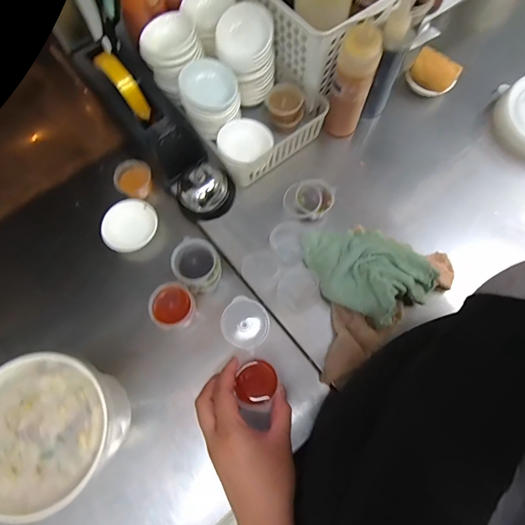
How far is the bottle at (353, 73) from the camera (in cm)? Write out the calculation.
Endpoints: (372, 22), (332, 136)
Actual span ~ 15.9 cm
Span in the image = sqrt((372 - 332)**2 + (136 - 22)**2) = 121 px
Focal length ~ 350 px
Distance from the camera = focal length * actual span / span in the image = 350 * 15.9 / 121 = 46.0 cm
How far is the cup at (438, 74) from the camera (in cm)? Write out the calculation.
Endpoints: (445, 55), (420, 95)
Actual span ~ 7.1 cm
Span in the image = sqrt((445 - 420)**2 + (95 - 55)**2) = 47 px
Distance from the camera = focal length * actual span / span in the image = 350 * 7.1 / 47 = 52.9 cm
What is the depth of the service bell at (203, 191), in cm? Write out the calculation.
Endpoints: (183, 210), (229, 177)
Actual span ~ 7.9 cm
Span in the image = sqrt((229 - 183)**2 + (210 - 177)**2) = 57 px
Distance from the camera = focal length * actual span / span in the image = 350 * 7.9 / 57 = 48.5 cm
